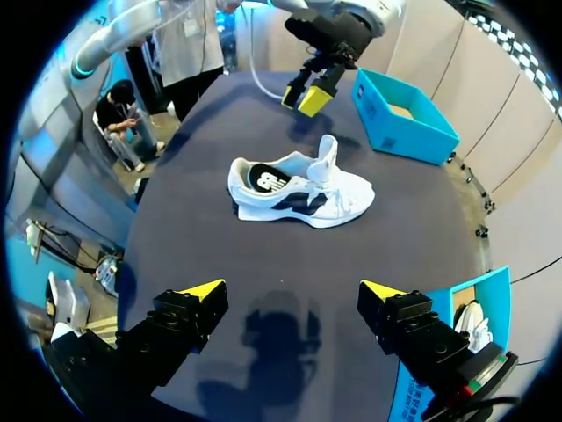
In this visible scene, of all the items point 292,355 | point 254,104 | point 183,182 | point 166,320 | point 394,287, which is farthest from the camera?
point 254,104

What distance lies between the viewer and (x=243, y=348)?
0.259m

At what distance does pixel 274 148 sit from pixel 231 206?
195 millimetres

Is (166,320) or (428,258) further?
(428,258)

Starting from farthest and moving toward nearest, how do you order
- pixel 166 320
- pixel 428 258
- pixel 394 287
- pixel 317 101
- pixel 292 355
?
pixel 428 258, pixel 394 287, pixel 292 355, pixel 317 101, pixel 166 320

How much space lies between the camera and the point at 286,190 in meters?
0.292

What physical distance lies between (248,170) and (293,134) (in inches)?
9.91

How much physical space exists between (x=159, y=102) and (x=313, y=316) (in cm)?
288.8

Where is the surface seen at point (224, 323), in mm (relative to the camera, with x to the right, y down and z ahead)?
(-125, 194, 277)

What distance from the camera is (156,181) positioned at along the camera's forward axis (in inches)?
15.77

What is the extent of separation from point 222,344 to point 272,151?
0.451m

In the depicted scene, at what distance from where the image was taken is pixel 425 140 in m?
0.413

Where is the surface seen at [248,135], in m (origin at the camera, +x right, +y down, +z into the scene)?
(-0.129, -0.229, 0.482)

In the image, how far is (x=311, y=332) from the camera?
28.1 cm

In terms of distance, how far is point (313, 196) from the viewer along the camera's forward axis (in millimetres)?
319

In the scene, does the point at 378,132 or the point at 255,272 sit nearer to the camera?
the point at 255,272

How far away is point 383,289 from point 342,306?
25.9 cm

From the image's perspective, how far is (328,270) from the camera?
333 mm

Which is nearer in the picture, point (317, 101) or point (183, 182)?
point (317, 101)

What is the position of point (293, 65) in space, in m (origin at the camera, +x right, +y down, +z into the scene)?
(0.003, -1.608, 1.494)

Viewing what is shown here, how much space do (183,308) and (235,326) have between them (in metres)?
0.274

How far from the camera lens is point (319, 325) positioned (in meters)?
0.287

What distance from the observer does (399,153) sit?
482 millimetres
